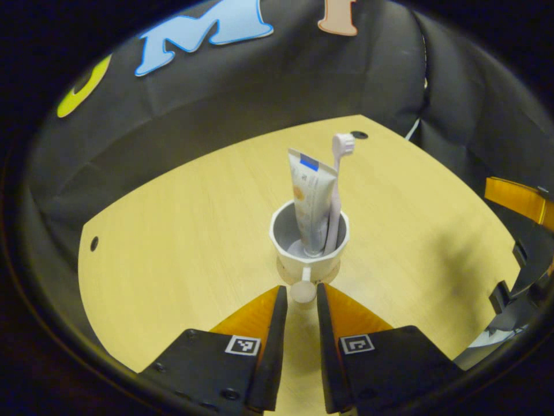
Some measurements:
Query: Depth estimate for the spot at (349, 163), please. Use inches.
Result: I'd say 16.7in.
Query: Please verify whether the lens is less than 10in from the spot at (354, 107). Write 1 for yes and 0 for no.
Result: 0
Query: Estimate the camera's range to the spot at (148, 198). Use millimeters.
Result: I'd estimate 449mm.
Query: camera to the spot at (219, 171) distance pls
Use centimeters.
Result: The spot at (219, 171) sits about 47.5cm away.
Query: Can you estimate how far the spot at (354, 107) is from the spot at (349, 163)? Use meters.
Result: roughly 0.372m
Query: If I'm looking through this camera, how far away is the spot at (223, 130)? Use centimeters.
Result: Roughly 52.2cm from the viewpoint.
